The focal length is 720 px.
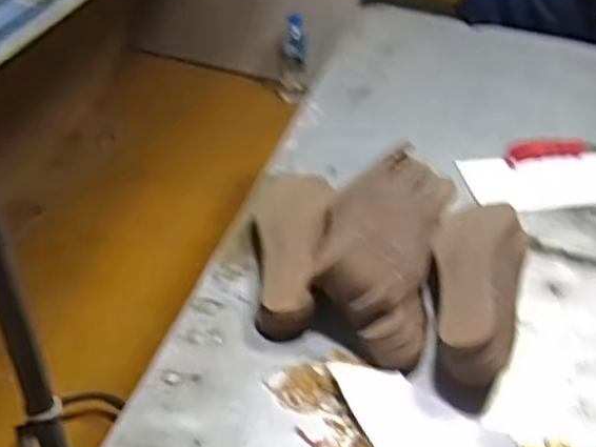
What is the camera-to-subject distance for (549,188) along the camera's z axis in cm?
97.2

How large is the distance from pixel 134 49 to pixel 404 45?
99.2 centimetres

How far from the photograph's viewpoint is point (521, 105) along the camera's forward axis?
1.156 metres

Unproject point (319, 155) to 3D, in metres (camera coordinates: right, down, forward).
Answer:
(0.030, -0.088, 0.974)

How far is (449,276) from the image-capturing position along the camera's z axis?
28.30 inches

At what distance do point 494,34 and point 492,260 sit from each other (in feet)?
2.375

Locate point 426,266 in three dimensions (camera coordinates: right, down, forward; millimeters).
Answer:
(136, 46, 748)

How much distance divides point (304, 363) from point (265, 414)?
0.069m

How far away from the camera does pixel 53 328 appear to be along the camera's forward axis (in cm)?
147.4

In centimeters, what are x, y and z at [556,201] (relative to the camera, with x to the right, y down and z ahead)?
(35.1, -2.9, 96.8)

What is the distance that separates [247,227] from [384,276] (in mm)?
194

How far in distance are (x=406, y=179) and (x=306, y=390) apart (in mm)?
264

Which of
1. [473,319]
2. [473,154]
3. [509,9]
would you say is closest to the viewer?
[473,319]

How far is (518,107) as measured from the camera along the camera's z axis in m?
1.155

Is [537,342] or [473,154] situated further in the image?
[473,154]

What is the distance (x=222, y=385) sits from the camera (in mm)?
672

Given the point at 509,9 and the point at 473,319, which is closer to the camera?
the point at 473,319

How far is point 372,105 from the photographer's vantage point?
109.3 cm

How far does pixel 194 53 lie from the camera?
6.514 ft

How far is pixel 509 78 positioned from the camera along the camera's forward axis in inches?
47.84

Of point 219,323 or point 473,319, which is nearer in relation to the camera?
point 473,319

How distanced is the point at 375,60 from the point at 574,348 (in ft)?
1.968

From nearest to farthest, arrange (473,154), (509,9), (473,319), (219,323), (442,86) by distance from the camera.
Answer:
(473,319)
(219,323)
(473,154)
(442,86)
(509,9)
